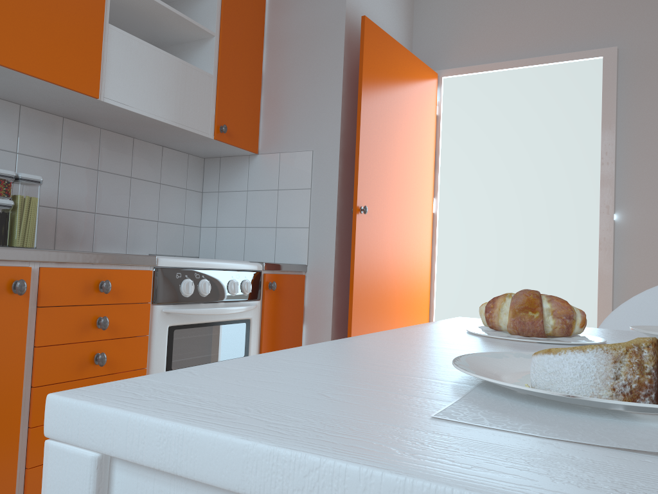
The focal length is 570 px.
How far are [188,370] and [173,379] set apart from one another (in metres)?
0.03

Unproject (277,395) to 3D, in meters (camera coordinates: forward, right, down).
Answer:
(0.33, -0.02, 0.09)

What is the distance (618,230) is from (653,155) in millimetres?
401

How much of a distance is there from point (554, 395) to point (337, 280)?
236 centimetres

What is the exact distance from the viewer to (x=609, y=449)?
25 centimetres

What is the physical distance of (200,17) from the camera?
2.65 metres

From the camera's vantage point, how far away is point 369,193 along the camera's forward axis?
2682mm

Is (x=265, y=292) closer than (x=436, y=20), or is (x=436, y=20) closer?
(x=265, y=292)

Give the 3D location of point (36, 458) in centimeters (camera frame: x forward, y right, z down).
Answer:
(149, -72, 57)

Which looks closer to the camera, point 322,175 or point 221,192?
point 322,175

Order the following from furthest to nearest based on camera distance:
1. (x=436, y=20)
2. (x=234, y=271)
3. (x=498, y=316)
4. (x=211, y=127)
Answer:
(x=436, y=20) → (x=211, y=127) → (x=234, y=271) → (x=498, y=316)

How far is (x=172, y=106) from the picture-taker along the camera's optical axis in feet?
7.76

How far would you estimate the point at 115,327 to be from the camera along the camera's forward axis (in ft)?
5.63

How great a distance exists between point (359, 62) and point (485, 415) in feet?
8.23

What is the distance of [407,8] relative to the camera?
342cm

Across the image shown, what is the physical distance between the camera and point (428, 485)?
0.20 metres

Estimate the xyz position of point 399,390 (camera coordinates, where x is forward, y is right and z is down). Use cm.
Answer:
(36, 5, 9)

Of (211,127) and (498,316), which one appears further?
(211,127)

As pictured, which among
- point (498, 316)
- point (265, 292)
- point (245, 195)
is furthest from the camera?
point (245, 195)

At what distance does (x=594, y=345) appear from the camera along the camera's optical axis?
34cm

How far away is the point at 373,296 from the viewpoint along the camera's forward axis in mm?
2731

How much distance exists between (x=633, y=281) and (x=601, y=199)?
436 mm

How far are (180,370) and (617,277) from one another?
9.77 ft
